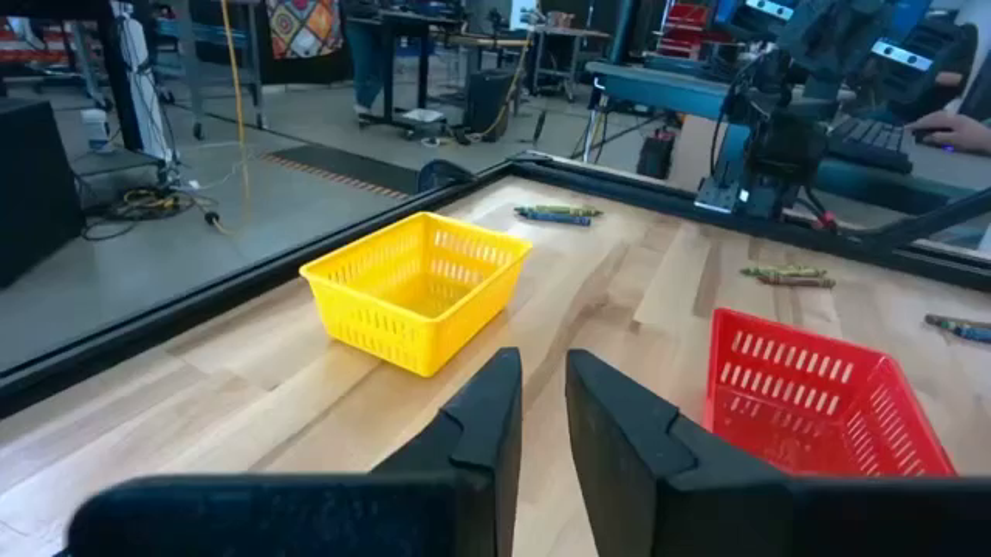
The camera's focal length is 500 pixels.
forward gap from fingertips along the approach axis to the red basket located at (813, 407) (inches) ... 7.7
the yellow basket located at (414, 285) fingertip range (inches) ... 13.5
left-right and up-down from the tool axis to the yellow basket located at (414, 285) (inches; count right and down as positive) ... [-3.4, 3.8]
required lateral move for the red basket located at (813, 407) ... right
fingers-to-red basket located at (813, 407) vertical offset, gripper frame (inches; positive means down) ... 5.6
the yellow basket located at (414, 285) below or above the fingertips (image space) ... above
